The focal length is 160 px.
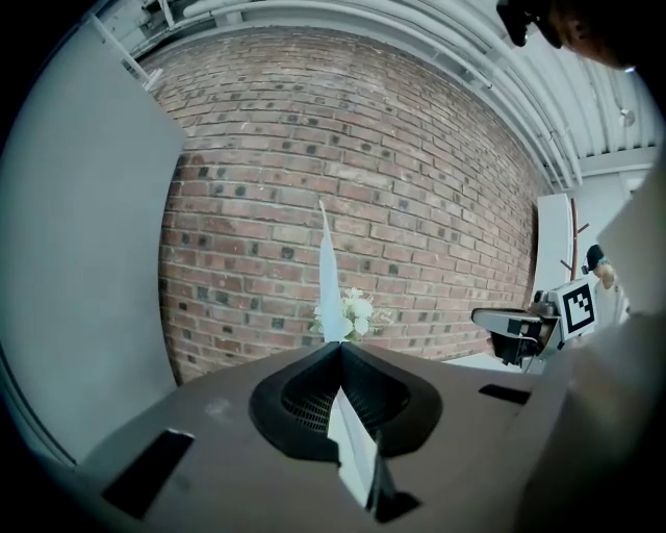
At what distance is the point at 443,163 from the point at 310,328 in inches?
33.77

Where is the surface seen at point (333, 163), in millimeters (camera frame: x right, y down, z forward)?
(-9, -332, 465)

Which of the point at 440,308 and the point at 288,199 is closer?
the point at 288,199

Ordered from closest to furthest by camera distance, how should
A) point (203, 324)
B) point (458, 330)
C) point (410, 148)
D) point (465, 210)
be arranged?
point (203, 324), point (410, 148), point (465, 210), point (458, 330)

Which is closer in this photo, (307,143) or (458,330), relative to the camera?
(307,143)

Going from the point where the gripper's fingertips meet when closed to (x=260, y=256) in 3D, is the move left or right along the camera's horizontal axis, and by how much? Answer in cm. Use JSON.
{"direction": "left", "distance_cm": 24.1}

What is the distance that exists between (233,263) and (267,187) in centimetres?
26.2

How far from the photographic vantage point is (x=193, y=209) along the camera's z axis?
1.313ft

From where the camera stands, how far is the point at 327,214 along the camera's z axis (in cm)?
48.0

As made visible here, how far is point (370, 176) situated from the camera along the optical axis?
0.490m

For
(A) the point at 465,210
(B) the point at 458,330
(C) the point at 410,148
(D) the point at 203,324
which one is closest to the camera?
(D) the point at 203,324

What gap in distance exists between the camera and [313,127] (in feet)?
1.440

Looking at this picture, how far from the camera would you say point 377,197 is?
1.644 ft

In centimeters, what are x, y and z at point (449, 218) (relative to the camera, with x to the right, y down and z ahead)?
(47.1, -19.6, 56.1)

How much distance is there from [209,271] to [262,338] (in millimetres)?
287

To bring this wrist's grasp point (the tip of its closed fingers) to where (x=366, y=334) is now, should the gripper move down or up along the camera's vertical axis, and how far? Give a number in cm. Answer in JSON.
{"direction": "down", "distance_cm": 20.4}

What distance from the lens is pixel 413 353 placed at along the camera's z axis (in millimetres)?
594

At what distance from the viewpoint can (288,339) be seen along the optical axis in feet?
1.630

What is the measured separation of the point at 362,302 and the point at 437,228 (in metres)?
0.430

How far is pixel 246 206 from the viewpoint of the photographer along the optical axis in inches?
17.10

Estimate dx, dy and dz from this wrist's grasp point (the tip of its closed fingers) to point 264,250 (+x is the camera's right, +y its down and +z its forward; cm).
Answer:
(-22.8, -9.8, 34.8)

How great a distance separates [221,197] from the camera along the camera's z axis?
16.36 inches

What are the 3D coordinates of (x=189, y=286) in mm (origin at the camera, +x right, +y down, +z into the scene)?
(-500, 75, 421)

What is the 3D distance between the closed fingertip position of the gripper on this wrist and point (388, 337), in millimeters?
544

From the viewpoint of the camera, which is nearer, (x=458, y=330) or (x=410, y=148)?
(x=410, y=148)

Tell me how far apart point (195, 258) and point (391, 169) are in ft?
2.451

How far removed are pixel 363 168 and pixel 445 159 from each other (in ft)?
1.371
